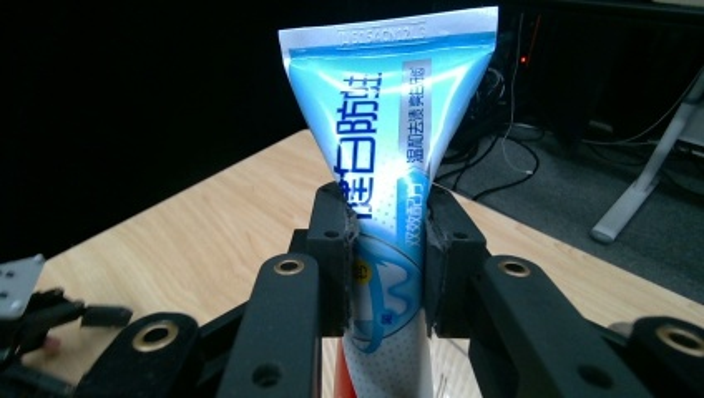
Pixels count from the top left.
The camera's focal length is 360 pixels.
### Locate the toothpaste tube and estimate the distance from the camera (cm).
(391, 166), 8.9 cm

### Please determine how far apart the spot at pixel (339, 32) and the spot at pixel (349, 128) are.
Approx. 2.6 cm.

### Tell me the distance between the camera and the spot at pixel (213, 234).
Approx. 45.9 cm.

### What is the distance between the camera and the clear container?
I can't answer that: there isn't a clear container in the photo.

